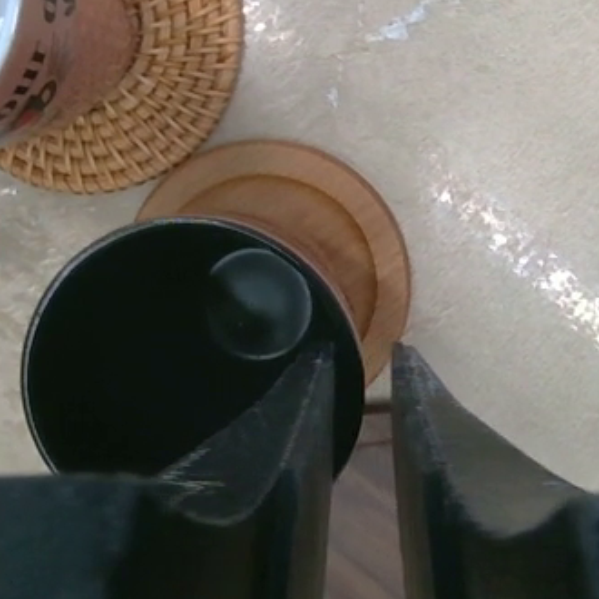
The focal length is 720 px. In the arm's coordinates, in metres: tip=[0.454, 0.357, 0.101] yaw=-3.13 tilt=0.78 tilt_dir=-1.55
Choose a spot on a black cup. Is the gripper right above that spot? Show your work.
Black cup: pixel (166, 329)
Spot straight below the gripper: (365, 309)
Gap right in the picture ≈ -0.054 m
Gap up in the picture ≈ -0.002 m
Picture right, in the arm's axes = (cos(yaw), sin(yaw)) = (cos(-3.13), sin(-3.13)) = (-1.000, -0.012)
Picture up, in the arm's axes = (-sin(yaw), cos(yaw)) = (0.012, -1.000)
Move = gap right × picture right + gap up × picture up = -0.054 × (-1.000, -0.012) + (-0.002) × (0.012, -1.000) = (0.054, 0.003) m
New position = tip + move = (0.454, 0.357) + (0.054, 0.003) = (0.508, 0.360) m
Length of the move = √(0.054² + 0.003²) = 0.054 m
Lined up (within 0.02 m)? 0.054 ≥ 0.02, so no
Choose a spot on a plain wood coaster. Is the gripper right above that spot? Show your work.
Plain wood coaster: pixel (278, 187)
Spot straight below the gripper: (365, 309)
Gap right in the picture ≈ -0.027 m
Gap up in the picture ≈ 0.036 m
Picture right, in the arm's axes = (cos(yaw), sin(yaw)) = (cos(-3.13), sin(-3.13)) = (-1.000, -0.012)
Picture up, in the arm's axes = (-sin(yaw), cos(yaw)) = (0.012, -1.000)
Move = gap right × picture right + gap up × picture up = -0.027 × (-1.000, -0.012) + 0.036 × (0.012, -1.000) = (0.027, -0.036) m
New position = tip + move = (0.454, 0.357) + (0.027, -0.036) = (0.481, 0.321) m
Length of the move = √(0.027² + (-0.036)²) = 0.045 m
Lined up (within 0.02 m)? 0.045 ≥ 0.02, so no
